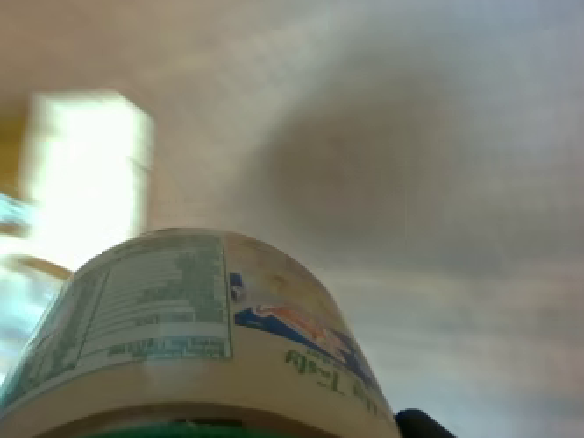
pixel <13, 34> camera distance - 25.3 cm
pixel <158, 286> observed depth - 8.8 cm
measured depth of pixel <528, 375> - 24.7 cm
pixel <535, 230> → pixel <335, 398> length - 18.0 cm
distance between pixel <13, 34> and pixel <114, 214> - 10.0 cm
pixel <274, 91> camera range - 23.8 cm
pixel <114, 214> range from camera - 24.9 cm
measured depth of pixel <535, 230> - 23.4 cm
